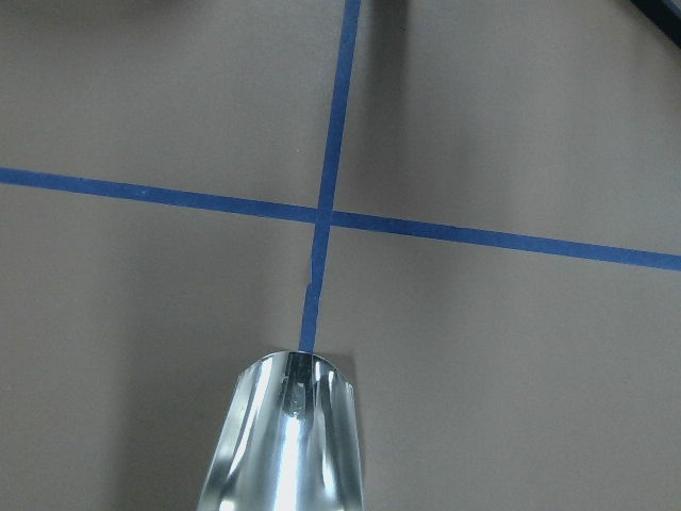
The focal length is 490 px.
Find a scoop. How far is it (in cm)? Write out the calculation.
Pixel: (287, 451)
Endpoints: (222, 431), (356, 431)
Size in pixels = 356 − 222 = 134 px
Actual size ≈ 8.4 cm
Distance from the camera = focal length × actual size ÷ size in pixels = 490 × 8.4 ÷ 134 = 30.7 cm
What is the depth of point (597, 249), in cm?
33.1
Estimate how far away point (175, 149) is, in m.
0.32
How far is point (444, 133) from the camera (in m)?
0.33
